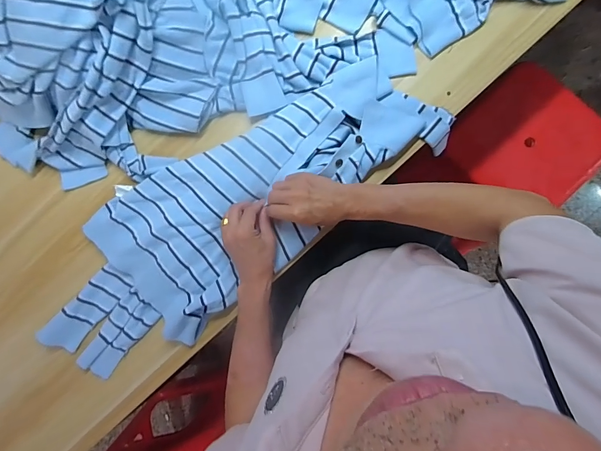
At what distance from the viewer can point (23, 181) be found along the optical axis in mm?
667

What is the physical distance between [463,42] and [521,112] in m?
0.30

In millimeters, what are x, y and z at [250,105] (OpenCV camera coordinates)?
(-90, -215, 609)

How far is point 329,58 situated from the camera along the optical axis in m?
0.60

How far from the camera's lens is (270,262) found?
550 millimetres

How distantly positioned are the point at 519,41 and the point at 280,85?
422mm

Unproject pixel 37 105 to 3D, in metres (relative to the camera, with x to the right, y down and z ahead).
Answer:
(-0.459, -0.209, 0.594)

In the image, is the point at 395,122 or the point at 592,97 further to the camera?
the point at 592,97

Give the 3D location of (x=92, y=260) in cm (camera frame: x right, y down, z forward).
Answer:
(-39.8, 6.7, 65.1)

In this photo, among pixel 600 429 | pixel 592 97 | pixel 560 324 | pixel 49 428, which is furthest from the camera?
pixel 592 97

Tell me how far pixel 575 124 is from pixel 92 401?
46.68 inches

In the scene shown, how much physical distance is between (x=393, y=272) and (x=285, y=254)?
0.21 meters

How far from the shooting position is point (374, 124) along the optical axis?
0.57 m

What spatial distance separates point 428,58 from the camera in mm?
600

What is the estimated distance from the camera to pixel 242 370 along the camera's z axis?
52.2cm

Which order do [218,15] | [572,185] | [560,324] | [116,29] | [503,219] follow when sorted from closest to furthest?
1. [560,324]
2. [503,219]
3. [116,29]
4. [218,15]
5. [572,185]

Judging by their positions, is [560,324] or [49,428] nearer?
[560,324]

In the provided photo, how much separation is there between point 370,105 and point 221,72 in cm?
27.7

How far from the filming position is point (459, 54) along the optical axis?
0.59 meters

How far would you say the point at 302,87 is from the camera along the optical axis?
1.991 ft

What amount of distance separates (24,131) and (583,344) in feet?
2.88

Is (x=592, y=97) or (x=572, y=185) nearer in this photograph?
(x=572, y=185)

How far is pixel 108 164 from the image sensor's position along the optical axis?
0.64 metres
